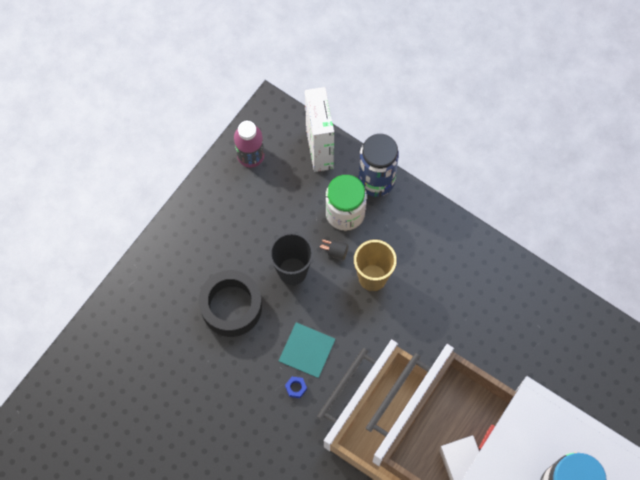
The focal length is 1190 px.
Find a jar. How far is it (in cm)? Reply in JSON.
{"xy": [378, 164], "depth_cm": 202.9}
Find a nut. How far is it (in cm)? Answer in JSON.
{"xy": [300, 392], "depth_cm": 202.9}
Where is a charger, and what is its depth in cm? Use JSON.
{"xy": [336, 249], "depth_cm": 209.6}
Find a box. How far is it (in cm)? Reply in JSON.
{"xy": [319, 129], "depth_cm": 202.7}
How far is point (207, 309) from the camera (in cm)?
204.5
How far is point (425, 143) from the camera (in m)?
2.974
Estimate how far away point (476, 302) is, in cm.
209.8
